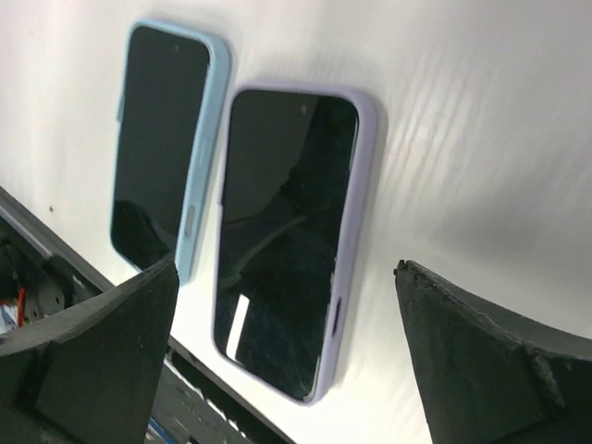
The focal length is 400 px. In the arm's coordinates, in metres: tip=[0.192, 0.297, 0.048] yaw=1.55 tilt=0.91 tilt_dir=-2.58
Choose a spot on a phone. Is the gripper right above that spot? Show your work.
Phone: pixel (302, 136)
Where the gripper would land: (326, 252)
Gap right in the image ≈ -0.012 m
Gap up in the image ≈ 0.050 m
Image right, in the arm's axes = (cos(yaw), sin(yaw)) = (cos(1.55), sin(1.55)) = (0.021, 1.000)
Image up, in the arm's axes = (-sin(yaw), cos(yaw)) = (-1.000, 0.021)
Move = gap right × image right + gap up × image up = -0.012 × (0.021, 1.000) + 0.050 × (-1.000, 0.021) = (-0.050, -0.011) m
Target = tip + move = (0.192, 0.297) + (-0.050, -0.011) = (0.142, 0.286) m
Distance to move = √((-0.050)² + (-0.011)²) = 0.051 m
Lined up (within 0.02 m)? 0.051 ≥ 0.02, so no
